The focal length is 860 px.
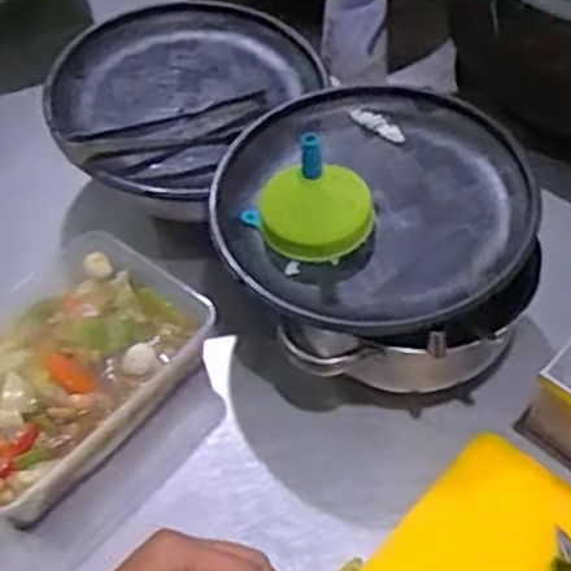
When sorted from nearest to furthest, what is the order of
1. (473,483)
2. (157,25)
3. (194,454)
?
(473,483) → (194,454) → (157,25)

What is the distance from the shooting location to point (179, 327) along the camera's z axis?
682mm

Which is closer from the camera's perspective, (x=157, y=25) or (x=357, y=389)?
(x=357, y=389)

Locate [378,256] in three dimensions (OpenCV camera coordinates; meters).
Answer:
(0.073, -0.023, 0.669)

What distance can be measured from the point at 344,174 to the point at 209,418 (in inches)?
8.61

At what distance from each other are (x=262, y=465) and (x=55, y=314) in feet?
0.684

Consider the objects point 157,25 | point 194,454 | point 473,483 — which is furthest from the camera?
point 157,25

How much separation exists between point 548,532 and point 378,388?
0.555ft

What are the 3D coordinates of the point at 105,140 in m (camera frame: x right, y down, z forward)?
(-0.148, -0.119, 0.718)

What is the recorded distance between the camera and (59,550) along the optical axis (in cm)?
60.7

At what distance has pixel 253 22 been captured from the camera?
2.802 ft

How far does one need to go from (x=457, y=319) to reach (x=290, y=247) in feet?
0.458

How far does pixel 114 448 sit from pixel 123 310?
4.40 inches

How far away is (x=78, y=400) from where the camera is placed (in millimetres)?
639

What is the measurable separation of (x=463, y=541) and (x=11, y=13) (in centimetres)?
77.7

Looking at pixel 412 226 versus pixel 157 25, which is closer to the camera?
pixel 412 226

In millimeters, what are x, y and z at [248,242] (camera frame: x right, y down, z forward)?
(-28, -33, 664)

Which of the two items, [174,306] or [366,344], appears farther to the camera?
[174,306]

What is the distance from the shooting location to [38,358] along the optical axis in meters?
0.648

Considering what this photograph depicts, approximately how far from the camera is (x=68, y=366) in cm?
65.0

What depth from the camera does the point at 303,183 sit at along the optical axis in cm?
65.3

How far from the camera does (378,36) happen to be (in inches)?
37.63

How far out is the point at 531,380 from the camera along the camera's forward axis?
0.691 metres
